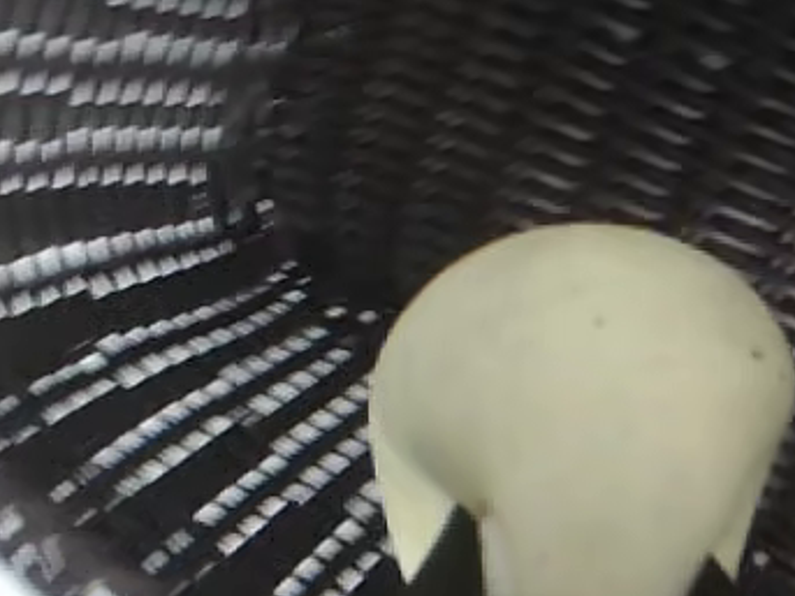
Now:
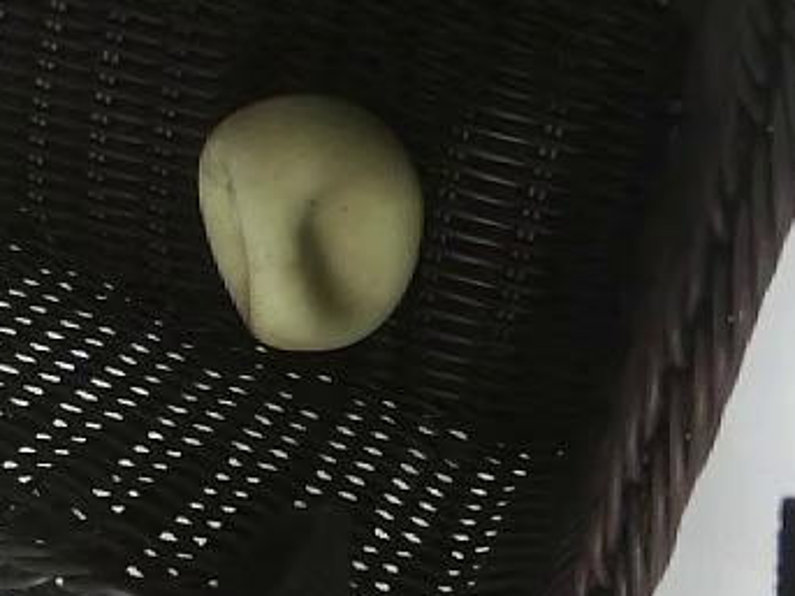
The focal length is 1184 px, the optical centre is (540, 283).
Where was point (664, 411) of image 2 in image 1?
out of view
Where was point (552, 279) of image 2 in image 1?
out of view
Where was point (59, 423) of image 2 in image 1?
hidden
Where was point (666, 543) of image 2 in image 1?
out of view
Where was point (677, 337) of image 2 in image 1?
out of view
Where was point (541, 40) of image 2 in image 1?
out of view
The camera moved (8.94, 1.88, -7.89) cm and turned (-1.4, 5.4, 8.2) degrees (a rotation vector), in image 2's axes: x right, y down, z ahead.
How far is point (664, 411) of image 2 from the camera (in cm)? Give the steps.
Same point in image 1: out of view, so can't triangulate
Depth by eye ≈ 20.1 cm
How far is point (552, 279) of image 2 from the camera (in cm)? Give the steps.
Same point in image 1: out of view, so can't triangulate
Depth by eye ≈ 30.8 cm
